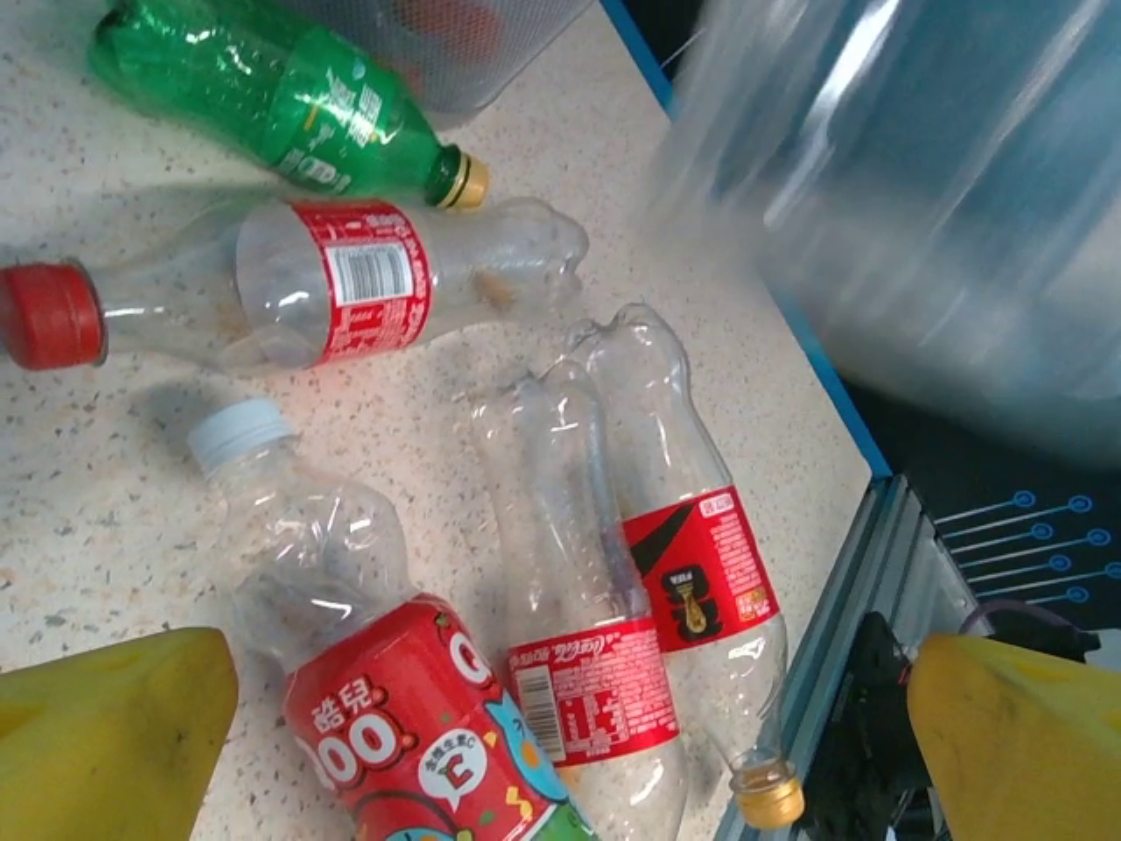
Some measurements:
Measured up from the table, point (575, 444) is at 5.0 cm.
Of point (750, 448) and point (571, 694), point (571, 694) is higher.
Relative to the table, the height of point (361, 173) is 3.5 cm.
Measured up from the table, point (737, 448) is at 0.0 cm.
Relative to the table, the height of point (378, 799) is 4.7 cm.
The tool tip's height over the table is 17.2 cm.
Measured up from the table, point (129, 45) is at 3.5 cm.
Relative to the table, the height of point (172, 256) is 3.9 cm.
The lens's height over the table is 24.4 cm.
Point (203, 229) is 4.3 cm above the table.
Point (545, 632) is 4.0 cm above the table.
